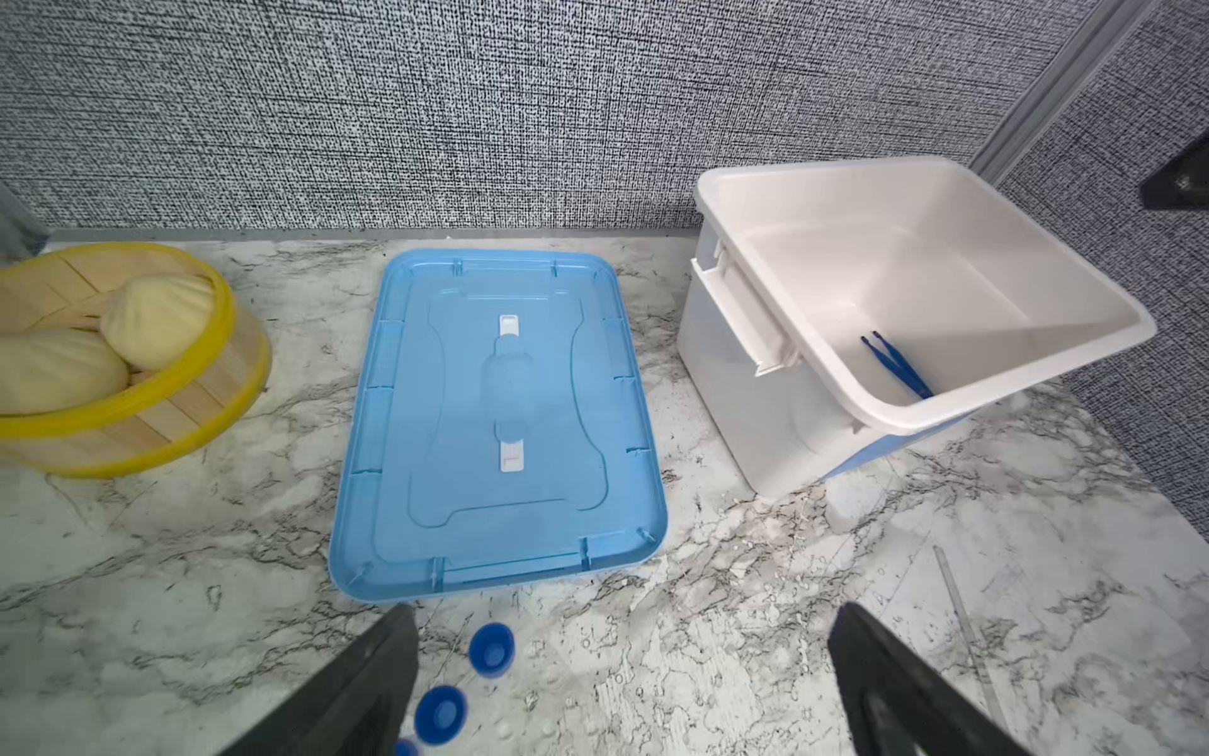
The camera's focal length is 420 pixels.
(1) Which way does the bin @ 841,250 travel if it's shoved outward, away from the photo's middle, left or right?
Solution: right
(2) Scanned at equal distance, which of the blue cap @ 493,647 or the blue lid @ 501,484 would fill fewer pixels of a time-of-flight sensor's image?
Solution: the blue cap
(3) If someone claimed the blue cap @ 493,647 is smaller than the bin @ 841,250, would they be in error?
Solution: no
